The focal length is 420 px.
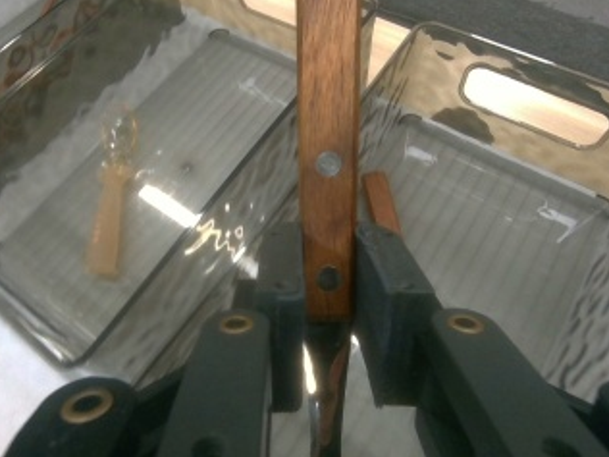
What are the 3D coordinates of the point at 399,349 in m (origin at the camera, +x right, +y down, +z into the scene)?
(0.016, 0.021, 0.073)

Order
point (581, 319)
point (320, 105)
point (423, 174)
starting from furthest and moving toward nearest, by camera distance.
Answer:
point (423, 174) > point (581, 319) > point (320, 105)

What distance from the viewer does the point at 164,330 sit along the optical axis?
221 mm

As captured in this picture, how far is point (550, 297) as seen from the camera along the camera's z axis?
24.8 centimetres

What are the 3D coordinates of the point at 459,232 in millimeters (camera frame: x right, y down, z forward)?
(98, 2, 268)

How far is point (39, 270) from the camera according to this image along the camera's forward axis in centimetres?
26.9

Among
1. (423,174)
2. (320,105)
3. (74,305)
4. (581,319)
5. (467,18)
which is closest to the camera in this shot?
(320,105)

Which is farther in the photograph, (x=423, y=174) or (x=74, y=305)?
(x=423, y=174)

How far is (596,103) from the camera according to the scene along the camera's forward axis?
227mm

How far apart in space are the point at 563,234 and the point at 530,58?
109 millimetres

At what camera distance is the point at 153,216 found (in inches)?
11.10

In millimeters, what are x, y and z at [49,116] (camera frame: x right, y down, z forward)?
(-167, -73, 266)

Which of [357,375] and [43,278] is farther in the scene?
[43,278]

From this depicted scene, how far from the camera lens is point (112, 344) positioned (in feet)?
0.59

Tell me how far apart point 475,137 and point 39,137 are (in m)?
0.29

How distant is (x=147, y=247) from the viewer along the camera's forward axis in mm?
272

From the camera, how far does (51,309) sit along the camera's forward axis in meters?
0.26

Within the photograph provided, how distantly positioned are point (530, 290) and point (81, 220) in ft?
0.96

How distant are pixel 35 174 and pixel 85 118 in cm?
5.2

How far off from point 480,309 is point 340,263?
0.624 ft

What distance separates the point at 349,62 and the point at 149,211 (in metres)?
0.23

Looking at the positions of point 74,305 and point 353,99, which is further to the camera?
point 74,305

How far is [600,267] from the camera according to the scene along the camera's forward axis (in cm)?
23.8
